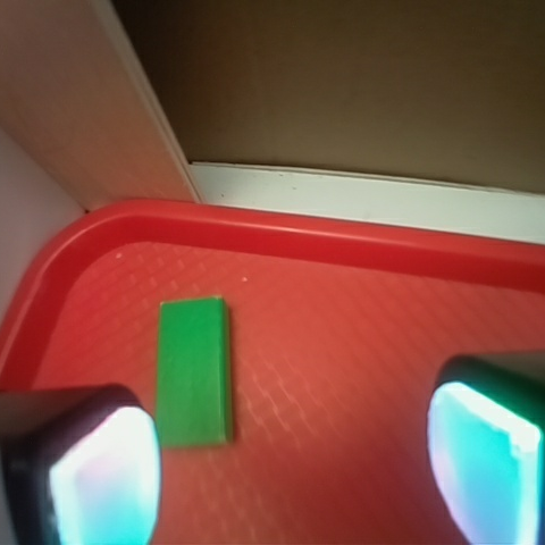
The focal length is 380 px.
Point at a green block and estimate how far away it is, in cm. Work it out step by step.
Pixel: (193, 370)
Opposite edges: (194, 299), (194, 446)
Size in the image = 446 - 299 = 147 px
Real size: about 6.3 cm
Distance = focal length * real size / size in the image = 380 * 6.3 / 147 = 16.3 cm
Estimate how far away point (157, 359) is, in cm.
17.4
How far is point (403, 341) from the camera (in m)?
0.173
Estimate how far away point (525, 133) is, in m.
0.176
